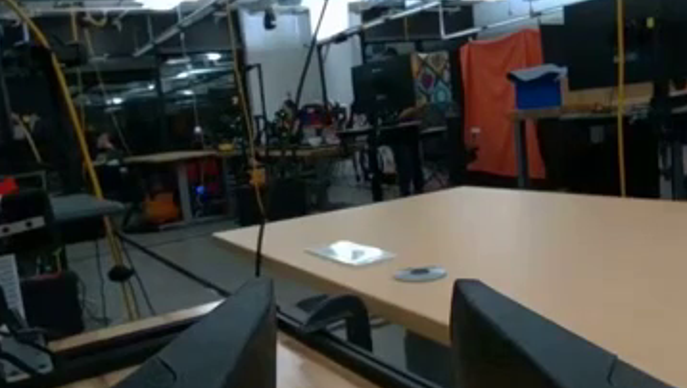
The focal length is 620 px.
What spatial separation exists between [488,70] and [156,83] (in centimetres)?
285.8

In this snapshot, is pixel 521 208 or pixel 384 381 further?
pixel 521 208

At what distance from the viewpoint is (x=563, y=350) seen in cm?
7.8

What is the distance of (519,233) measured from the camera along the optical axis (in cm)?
106.8

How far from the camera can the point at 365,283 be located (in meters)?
0.860

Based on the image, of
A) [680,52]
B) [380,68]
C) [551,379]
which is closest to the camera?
[551,379]

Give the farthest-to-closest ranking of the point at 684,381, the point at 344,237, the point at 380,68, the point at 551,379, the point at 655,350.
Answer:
the point at 380,68, the point at 344,237, the point at 655,350, the point at 684,381, the point at 551,379

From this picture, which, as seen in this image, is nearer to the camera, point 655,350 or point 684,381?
point 684,381

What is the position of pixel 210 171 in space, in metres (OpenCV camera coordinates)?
(-1.198, -0.197, 5.505)

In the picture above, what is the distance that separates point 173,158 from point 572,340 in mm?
5492

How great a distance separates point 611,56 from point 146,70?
404.8 centimetres

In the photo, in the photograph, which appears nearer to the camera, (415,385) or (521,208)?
(415,385)

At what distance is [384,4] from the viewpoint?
18.304 feet

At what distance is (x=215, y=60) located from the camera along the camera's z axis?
5.595m

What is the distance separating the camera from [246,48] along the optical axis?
555.9 centimetres

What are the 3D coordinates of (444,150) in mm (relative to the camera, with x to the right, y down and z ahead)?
(726, -315, 4620)

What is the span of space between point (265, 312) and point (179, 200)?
559.2cm

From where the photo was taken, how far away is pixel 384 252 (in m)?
1.015

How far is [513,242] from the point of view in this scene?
1009 mm

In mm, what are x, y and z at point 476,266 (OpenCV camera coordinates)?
(185, 101, 886)

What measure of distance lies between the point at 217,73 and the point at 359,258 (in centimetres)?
489.3

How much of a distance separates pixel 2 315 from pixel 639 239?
2.847 feet

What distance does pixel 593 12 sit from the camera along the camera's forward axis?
2854 mm
